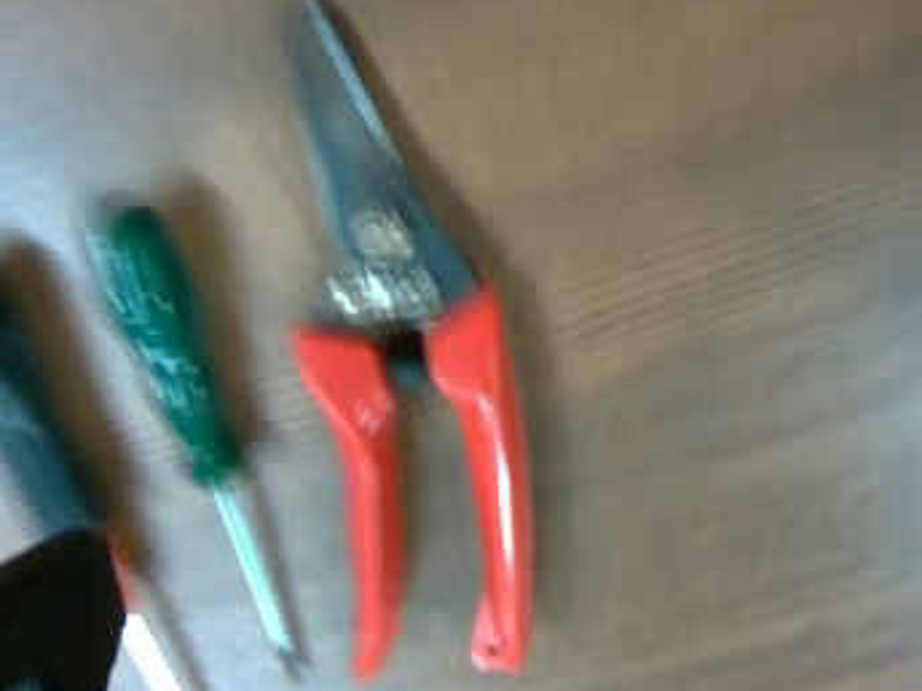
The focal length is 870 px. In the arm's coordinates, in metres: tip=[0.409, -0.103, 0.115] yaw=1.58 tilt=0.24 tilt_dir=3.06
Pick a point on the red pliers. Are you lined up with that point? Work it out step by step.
Red pliers: at (408, 330)
Spot straight below the gripper: (518, 304)
Gap right in the picture: about -0.027 m
Gap up in the picture: about -0.004 m
Picture right, in the arm's axes = (cos(yaw), sin(yaw)) = (cos(1.58), sin(1.58)) = (-0.009, 1.000)
Picture up, in the arm's axes = (-sin(yaw), cos(yaw)) = (-1.000, -0.009)
Move = gap right * picture right + gap up * picture up = -0.027 * (-0.009, 1.000) + (-0.004) * (-1.000, -0.009) = (0.004, -0.027) m
New position = tip + move = (0.409, -0.103) + (0.004, -0.027) = (0.413, -0.130) m
Length of the move = sqrt(0.004^2 + (-0.027)^2) = 0.027 m
Lined up (within 0.02 m)? 0.027 >= 0.02, so no
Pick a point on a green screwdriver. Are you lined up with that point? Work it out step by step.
Green screwdriver: at (140, 269)
Spot straight below the gripper: (518, 304)
Gap right in the picture: about -0.087 m
Gap up in the picture: about 0.013 m
Picture right, in the arm's axes = (cos(yaw), sin(yaw)) = (cos(1.58), sin(1.58)) = (-0.009, 1.000)
Picture up, in the arm's axes = (-sin(yaw), cos(yaw)) = (-1.000, -0.009)
Move = gap right * picture right + gap up * picture up = -0.087 * (-0.009, 1.000) + 0.013 * (-1.000, -0.009) = (-0.012, -0.087) m
New position = tip + move = (0.409, -0.103) + (-0.012, -0.087) = (0.397, -0.190) m
Length of the move = sqrt((-0.012)^2 + (-0.087)^2) = 0.088 m
Lined up (within 0.02 m)? 0.088 >= 0.02, so no
